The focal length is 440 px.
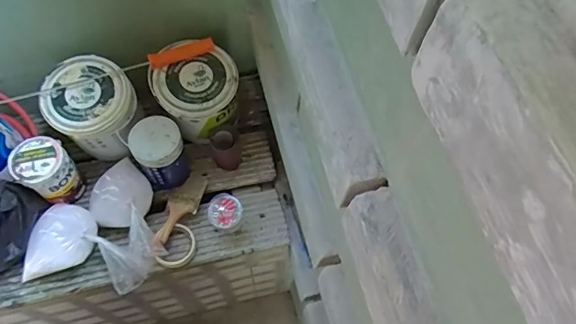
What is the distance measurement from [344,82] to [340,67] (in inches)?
0.80

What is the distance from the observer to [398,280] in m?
0.437

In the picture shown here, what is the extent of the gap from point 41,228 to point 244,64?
0.595 meters

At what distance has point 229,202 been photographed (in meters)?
0.961

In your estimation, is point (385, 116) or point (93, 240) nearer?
point (385, 116)

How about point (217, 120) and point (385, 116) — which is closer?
point (385, 116)

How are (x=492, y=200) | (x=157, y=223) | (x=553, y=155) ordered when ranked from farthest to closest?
(x=157, y=223)
(x=492, y=200)
(x=553, y=155)

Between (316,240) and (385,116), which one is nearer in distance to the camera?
(385,116)

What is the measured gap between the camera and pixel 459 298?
382mm

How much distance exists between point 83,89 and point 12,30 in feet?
0.866

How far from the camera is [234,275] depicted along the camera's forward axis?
115.8 cm

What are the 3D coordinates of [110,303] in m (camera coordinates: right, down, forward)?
(-0.437, 0.349, 1.094)

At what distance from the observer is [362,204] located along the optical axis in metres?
0.474

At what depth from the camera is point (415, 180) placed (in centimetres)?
43.1

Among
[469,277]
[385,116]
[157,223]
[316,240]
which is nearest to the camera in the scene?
[469,277]

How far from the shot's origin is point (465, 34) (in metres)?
0.227

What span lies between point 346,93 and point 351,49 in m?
0.052

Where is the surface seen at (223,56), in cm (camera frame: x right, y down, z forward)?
(-14.3, -23.4, 98.7)

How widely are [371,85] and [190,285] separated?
0.808 meters

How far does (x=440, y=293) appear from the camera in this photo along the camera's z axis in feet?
1.351

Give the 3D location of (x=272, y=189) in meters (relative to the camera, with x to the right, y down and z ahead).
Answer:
(-0.040, 0.069, 1.109)

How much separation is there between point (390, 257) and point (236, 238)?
0.624m

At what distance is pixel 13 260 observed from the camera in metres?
0.925
